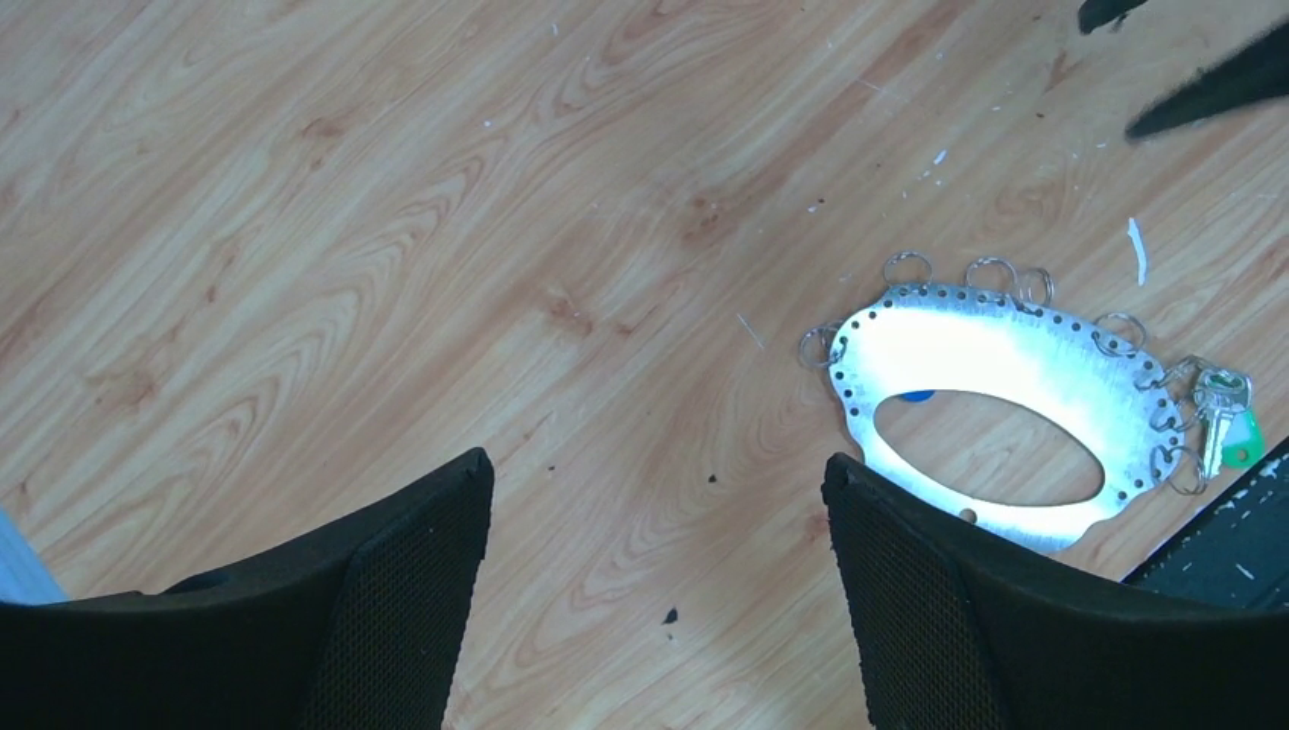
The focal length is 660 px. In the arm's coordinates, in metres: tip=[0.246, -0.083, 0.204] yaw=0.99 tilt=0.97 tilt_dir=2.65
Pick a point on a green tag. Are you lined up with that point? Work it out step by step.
Green tag: pixel (1242, 447)
Where the gripper would land if it went straight down: (703, 442)
Gap right in the image ≈ 0.258 m
Gap up in the image ≈ 0.002 m
Image right, in the arm's axes = (cos(yaw), sin(yaw)) = (cos(0.99), sin(0.99)) = (0.549, 0.836)
Image up, in the arm's axes = (-sin(yaw), cos(yaw)) = (-0.836, 0.549)
Move = gap right * image right + gap up * image up = 0.258 * (0.549, 0.836) + 0.002 * (-0.836, 0.549) = (0.140, 0.217) m
New position = tip + move = (0.246, -0.083) + (0.140, 0.217) = (0.386, 0.134) m
Length of the move = sqrt(0.140^2 + 0.217^2) = 0.258 m
Lined up (within 0.02 m)? 0.258 >= 0.02, so no
